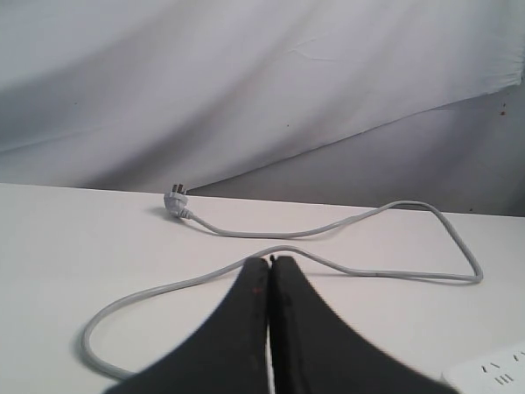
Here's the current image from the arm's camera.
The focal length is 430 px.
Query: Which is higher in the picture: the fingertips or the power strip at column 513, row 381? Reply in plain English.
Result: The fingertips are higher in the picture.
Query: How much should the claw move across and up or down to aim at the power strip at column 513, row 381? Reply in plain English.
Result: I'd say 20.9cm right and 21.1cm down.
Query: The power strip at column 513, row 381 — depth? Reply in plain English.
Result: 37.1cm from the camera.
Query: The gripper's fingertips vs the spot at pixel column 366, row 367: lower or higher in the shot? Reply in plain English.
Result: In the shot, the gripper's fingertips appear higher than the spot at pixel column 366, row 367.
